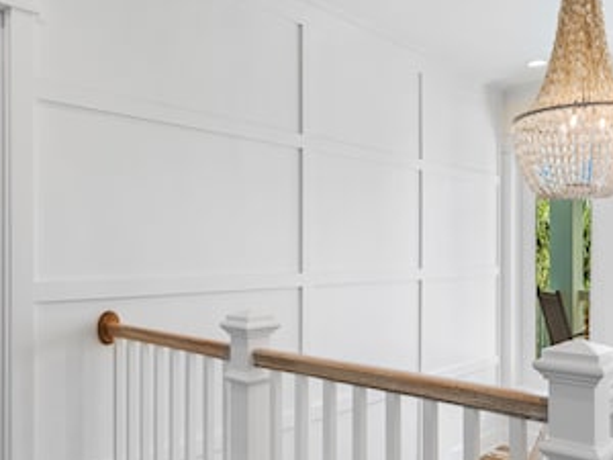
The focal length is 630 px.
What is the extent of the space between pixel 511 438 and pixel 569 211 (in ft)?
14.5

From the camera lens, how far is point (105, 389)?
8.28 feet

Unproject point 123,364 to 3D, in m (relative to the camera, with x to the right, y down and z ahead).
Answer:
(-0.71, 0.53, 2.49)

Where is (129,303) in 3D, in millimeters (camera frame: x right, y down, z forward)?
(-718, 306, 2605)

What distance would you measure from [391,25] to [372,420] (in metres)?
2.34

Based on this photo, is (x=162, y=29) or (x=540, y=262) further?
(x=540, y=262)

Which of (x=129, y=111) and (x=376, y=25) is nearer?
(x=129, y=111)

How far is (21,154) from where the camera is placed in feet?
7.64

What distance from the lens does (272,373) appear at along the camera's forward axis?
1.88m

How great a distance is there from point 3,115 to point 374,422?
8.26 ft

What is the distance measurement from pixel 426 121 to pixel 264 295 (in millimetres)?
1841

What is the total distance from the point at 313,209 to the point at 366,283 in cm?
60

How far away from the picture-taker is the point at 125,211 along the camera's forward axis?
8.59 feet

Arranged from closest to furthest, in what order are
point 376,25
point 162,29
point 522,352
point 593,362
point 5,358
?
1. point 593,362
2. point 5,358
3. point 162,29
4. point 376,25
5. point 522,352

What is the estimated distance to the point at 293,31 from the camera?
3.33 m

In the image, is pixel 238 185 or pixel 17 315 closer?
pixel 17 315

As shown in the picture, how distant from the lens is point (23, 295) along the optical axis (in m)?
2.31

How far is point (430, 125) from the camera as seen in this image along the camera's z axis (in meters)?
4.27

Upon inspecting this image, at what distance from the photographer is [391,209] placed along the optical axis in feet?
12.8

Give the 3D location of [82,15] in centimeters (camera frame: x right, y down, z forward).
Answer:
(-86, -83, 253)

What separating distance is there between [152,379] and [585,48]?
6.81 ft

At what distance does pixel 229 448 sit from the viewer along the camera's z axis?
6.29ft

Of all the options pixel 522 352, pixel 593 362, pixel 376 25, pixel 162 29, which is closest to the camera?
pixel 593 362
